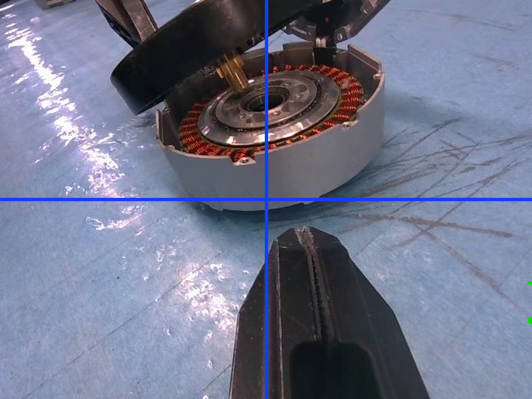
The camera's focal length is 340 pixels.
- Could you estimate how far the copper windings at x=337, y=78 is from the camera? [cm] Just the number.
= 13.6
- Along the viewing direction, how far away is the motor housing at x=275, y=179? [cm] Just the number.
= 10.7
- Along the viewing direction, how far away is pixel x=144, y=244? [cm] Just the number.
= 13.7
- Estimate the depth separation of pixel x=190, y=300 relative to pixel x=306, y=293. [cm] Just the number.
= 4.6
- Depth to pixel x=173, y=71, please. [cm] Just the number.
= 11.1
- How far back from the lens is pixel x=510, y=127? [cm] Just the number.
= 14.0
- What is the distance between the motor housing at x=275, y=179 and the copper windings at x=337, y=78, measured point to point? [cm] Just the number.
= 5.7
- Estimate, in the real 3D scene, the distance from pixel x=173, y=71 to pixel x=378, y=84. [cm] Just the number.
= 7.1
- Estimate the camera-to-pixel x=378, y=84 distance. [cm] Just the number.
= 12.1
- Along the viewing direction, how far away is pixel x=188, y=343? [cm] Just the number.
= 10.3
